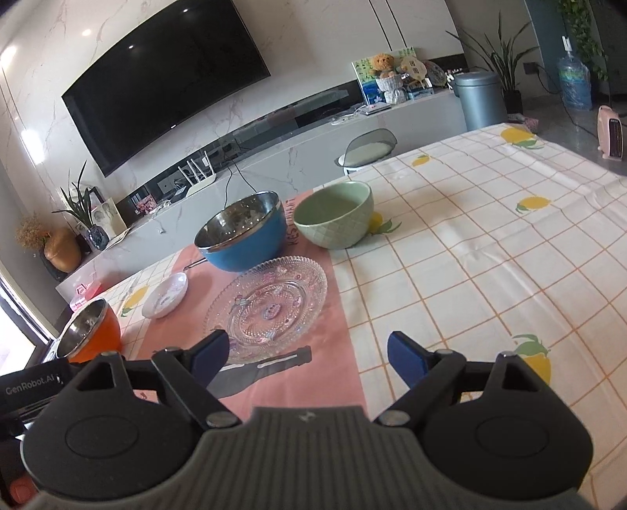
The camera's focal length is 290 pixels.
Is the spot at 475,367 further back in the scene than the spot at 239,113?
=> no
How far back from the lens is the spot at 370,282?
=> about 28.1 centimetres
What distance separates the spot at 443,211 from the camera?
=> about 31.8 centimetres
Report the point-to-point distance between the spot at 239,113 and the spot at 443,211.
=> about 149.6 centimetres
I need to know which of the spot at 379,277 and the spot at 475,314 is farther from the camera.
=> the spot at 379,277
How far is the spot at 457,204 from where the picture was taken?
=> about 31.7 centimetres
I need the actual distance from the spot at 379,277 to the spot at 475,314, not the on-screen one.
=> about 10.5 centimetres
